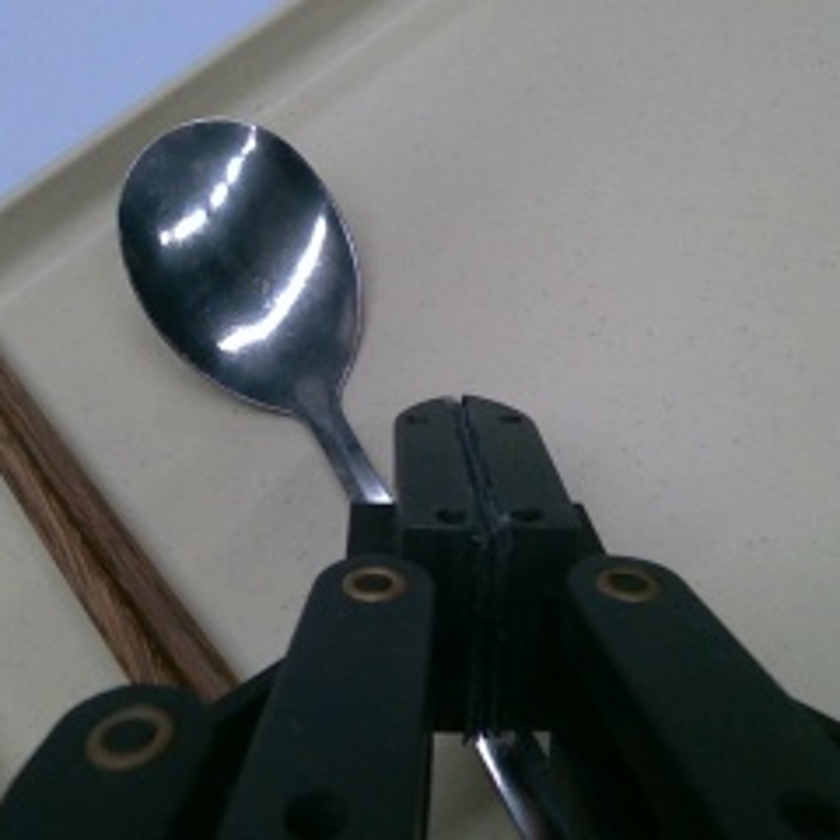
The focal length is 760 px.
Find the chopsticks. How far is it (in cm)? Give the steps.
Position in the image: (57, 502)
Edge pixels: (38, 531), (97, 488)
Size in pixels = √((97 - 38)² + (531 - 488)²) = 73 px
Real size ≈ 1.1 cm
Distance from the camera = focal length · real size / size in pixels = 760 · 1.1 / 73 = 11.5 cm
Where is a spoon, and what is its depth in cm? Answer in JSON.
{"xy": [243, 264], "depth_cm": 10.8}
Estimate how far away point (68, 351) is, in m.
0.137
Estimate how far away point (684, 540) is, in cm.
10.8
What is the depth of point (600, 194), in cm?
13.6
